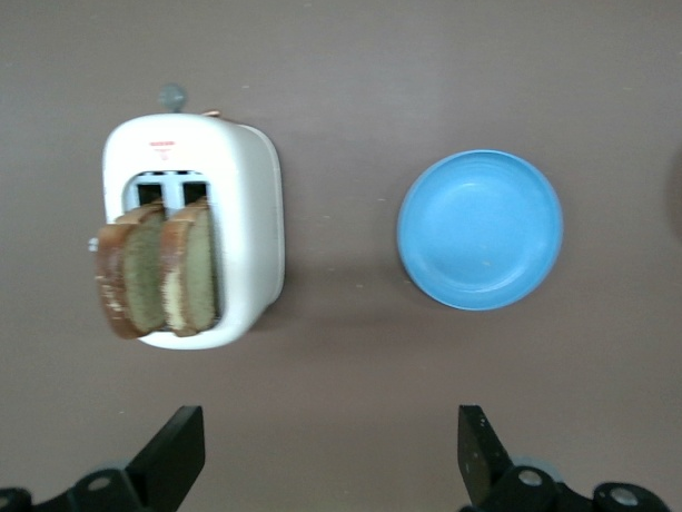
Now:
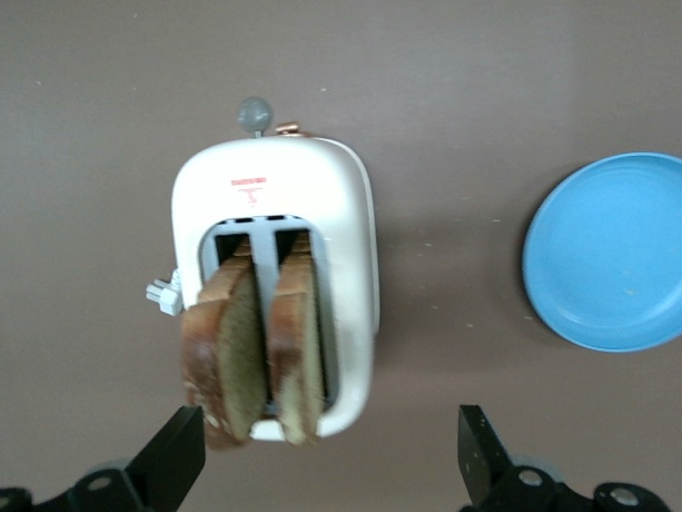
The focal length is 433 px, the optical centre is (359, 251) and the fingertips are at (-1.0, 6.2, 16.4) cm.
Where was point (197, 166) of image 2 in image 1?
[124, 131]
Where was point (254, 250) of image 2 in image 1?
[165, 197]
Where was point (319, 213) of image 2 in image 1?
[215, 170]
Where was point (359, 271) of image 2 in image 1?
[246, 216]
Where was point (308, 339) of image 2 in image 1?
[193, 256]
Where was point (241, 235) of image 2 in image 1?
[157, 186]
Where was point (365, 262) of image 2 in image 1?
[253, 212]
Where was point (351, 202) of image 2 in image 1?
[240, 163]
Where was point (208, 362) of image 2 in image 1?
[114, 262]
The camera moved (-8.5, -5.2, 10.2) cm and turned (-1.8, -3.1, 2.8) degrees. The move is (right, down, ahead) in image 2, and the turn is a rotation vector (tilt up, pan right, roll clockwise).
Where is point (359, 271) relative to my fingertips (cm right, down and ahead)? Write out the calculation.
Same point in image 1: (246, 216)
Lens distortion: small
Corrected for the turn = (246, 216) rotated by (1.8, 3.1, -2.8) degrees = (269, 208)
Disparity in x = 269 - 359 = -90 px
Pixels from centre = 269 - 359 = -90 px
Depth = (focal length * move right - pixels from centre * move ahead) / disparity = (433 * (-8.5) - (-90) * 10.2) / (-90) = (-3680.5 - (-918)) / (-90) = -2762.5 / (-90) = 30.7 cm
Right of the camera = (x - centre x) * depth / focal length = (359 - 359) * 30.7 / 433 = 0.0 cm
Down from the camera = (y - centre y) * depth / focal length = (271 - 251) * 30.7 / 433 = 1.4 cm
From the fingertips = (right, down, depth) - fingertips = (0.0, 1.4, 30.7) - (-1.0, 6.2, 16.4) = (1.0, -4.8, 14.3) cm
Between the fingers? no
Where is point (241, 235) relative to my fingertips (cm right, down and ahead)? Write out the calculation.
Same point in image 1: (157, 186)
Lens distortion: small
Corrected for the turn = (157, 186) rotated by (1.8, 3.1, -2.8) degrees = (181, 183)
Disparity in x = 181 - 241 = -60 px
Pixels from centre = 181 - 359 = -178 px
Depth = (focal length * move right - pixels from centre * move ahead) / disparity = (433 * (-8.5) - (-178) * 10.2) / (-60) = (-3680.5 - (-1815.6)) / (-60) = -1864.9 / (-60) = 31.1 cm
Right of the camera = (x - centre x) * depth / focal length = (241 - 359) * 31.1 / 433 = -8.5 cm
Down from the camera = (y - centre y) * depth / focal length = (235 - 251) * 31.1 / 433 = -1.1 cm
From the fingertips = (right, down, depth) - fingertips = (-8.5, -1.1, 31.1) - (-1.0, 6.2, 16.4) = (-7.5, -7.3, 14.7) cm
Between the fingers? no
